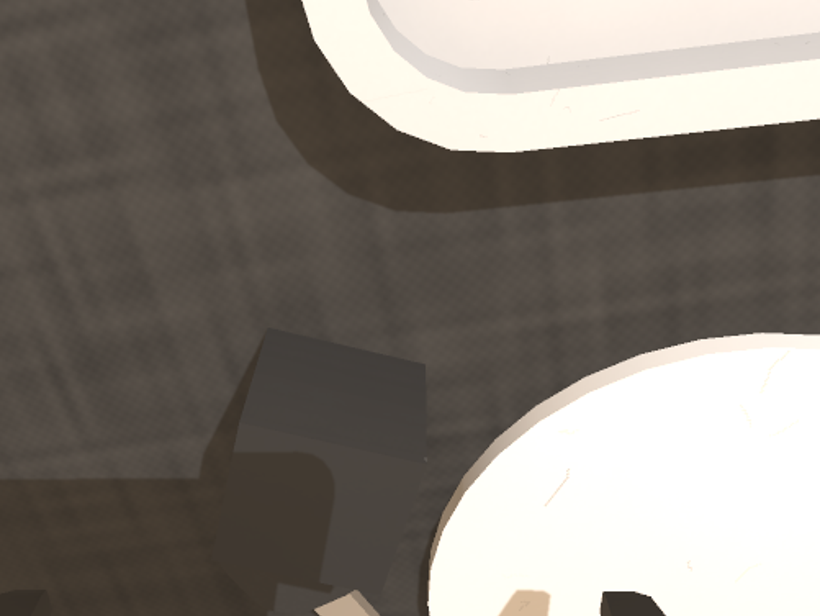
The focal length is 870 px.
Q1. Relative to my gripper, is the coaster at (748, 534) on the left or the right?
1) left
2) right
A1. 2) right

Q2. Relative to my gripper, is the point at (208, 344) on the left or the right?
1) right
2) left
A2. 2) left

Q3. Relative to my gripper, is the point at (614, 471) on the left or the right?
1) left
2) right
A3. 2) right

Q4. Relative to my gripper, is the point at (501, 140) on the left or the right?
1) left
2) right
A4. 2) right

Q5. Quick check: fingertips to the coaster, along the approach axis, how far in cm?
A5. 1.9 cm

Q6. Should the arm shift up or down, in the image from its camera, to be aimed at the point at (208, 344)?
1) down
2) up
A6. 2) up

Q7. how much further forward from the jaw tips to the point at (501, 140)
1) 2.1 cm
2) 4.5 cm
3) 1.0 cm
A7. 3) 1.0 cm

